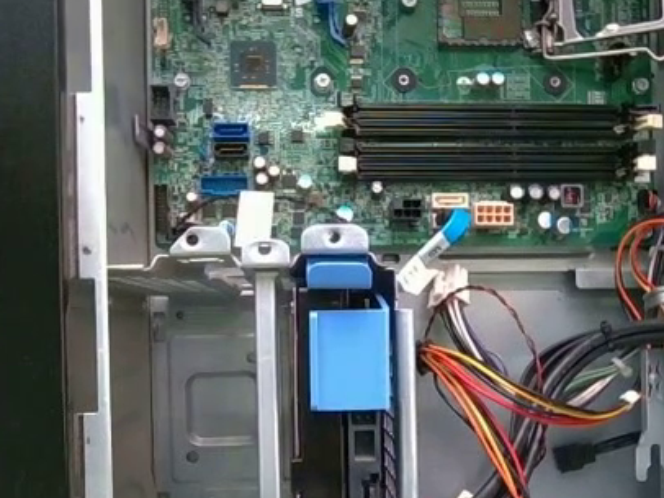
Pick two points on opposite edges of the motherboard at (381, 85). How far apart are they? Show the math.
True span: about 24.1 cm
Endpoints: (151, 85), (653, 85)
Apparent span = 653 - 151 = 502 px
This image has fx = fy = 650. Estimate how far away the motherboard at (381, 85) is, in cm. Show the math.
Distance = focal length * true span / apparent span = 650 * 24.1 / 502 = 31.2 cm
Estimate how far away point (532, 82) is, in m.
0.314
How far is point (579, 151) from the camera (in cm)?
30.8
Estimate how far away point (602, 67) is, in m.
0.316
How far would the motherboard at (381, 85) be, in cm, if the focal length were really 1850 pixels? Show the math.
Distance = focal length * true span / apparent span = 1850 * 24.1 / 502 = 88.8 cm
